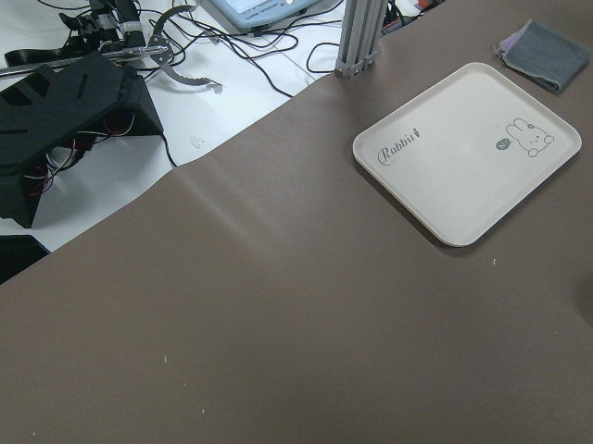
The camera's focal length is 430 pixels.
[INFO] range to the point at (x=392, y=60) (cm): 72.3
[INFO] the point at (x=211, y=144) depth (from camera) (cm): 75.7
[INFO] spatial distance the point at (x=211, y=144) to the point at (x=392, y=60) (cm): 34.0
[INFO] the point at (x=554, y=226) camera depth (cm): 58.9
[INFO] viewer distance to the point at (x=277, y=276) (cm): 53.8
